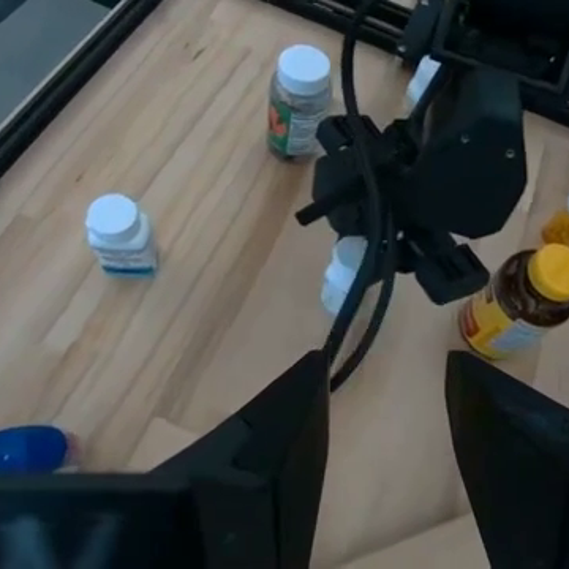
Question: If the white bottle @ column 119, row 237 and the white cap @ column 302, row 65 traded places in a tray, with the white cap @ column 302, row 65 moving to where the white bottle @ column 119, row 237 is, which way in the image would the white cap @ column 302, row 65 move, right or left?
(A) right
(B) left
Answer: B

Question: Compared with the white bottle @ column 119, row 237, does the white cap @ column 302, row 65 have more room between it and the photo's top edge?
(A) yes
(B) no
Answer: B

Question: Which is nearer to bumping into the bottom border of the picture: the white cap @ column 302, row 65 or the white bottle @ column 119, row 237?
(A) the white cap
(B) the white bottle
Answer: B

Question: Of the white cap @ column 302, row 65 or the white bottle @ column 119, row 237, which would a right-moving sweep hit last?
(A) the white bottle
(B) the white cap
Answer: B

